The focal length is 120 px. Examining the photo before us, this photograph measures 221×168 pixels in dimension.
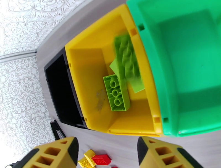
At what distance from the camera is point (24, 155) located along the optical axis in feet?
1.39

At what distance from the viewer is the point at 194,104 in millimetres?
136

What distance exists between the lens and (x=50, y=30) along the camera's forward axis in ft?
1.20

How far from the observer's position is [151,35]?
91 mm

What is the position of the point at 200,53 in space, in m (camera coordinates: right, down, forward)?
(0.129, -0.045, 0.118)

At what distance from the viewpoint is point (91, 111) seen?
0.597 feet

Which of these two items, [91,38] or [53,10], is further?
[53,10]

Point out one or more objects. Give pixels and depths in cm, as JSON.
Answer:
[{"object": "glossy yellow plastic bin", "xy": [83, 71], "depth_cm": 18.2}, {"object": "green plastic bin", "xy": [188, 69], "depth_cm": 13.5}]

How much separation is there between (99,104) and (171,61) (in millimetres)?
134

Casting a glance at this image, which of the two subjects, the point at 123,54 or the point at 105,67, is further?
the point at 105,67

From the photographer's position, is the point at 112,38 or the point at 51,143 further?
the point at 112,38

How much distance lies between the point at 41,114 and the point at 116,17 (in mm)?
655

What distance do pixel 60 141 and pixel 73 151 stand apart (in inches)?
0.52

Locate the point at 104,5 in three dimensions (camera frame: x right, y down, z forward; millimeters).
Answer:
(-11, -165, 199)

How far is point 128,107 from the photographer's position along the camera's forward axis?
19.5cm

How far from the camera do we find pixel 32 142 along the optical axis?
0.49m

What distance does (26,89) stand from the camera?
0.51 meters
